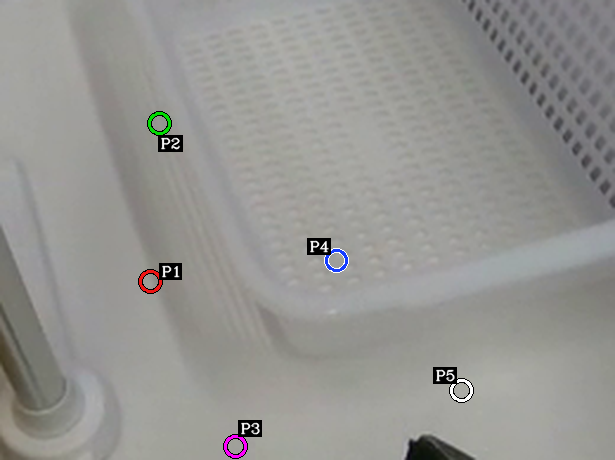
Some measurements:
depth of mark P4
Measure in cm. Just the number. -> 53.3
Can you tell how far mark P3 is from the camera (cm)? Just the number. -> 46.0
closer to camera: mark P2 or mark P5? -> mark P5
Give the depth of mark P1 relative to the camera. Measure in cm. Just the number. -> 52.2
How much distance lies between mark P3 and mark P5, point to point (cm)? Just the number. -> 12.1
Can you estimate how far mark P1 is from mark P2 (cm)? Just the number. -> 12.6
